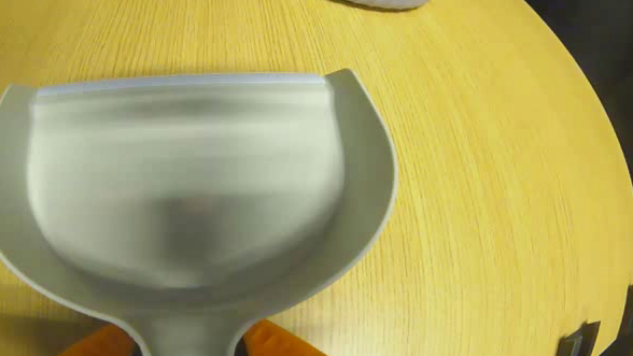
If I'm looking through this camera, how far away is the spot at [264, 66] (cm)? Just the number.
20.9
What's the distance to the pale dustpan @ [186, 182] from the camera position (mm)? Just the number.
166
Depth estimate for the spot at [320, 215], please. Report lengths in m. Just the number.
0.177
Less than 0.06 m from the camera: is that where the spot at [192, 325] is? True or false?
False.
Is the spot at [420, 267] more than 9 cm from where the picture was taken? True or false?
True.
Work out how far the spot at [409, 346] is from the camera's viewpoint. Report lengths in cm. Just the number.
15.7
